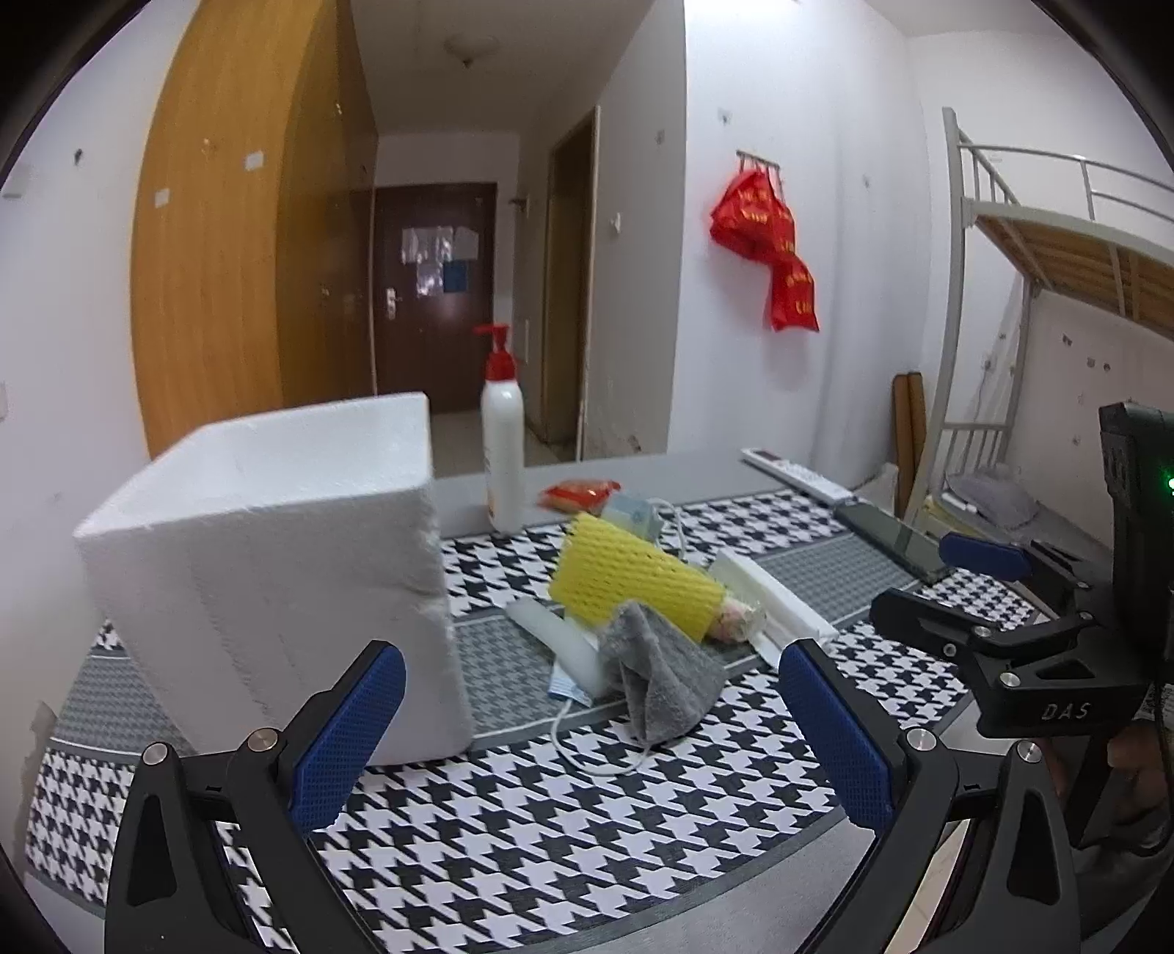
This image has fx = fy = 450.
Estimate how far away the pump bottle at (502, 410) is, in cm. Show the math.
Actual size ≈ 19.9 cm
Opposite edges: (500, 324), (505, 532)
Size in pixels = √((505 - 500)² + (532 - 324)²) = 208 px
Distance = focal length × actual size / size in pixels = 450 × 19.9 / 208 = 43.1 cm
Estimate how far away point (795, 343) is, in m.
1.567
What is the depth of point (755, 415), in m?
1.643
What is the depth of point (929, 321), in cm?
177.3
